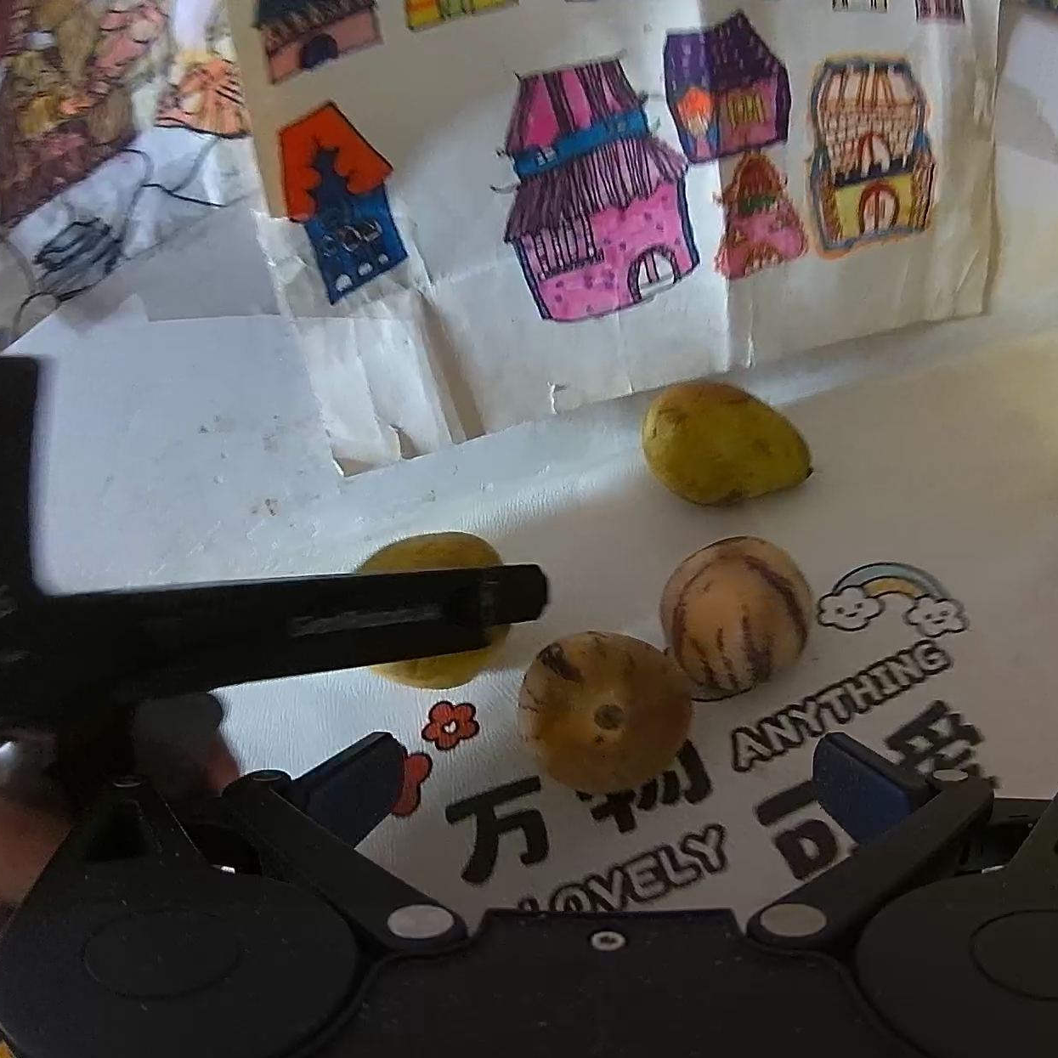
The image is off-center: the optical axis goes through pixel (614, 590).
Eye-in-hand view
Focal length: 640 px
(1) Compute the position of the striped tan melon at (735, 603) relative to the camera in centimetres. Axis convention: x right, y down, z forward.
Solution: (3.8, 0.5, 18.7)
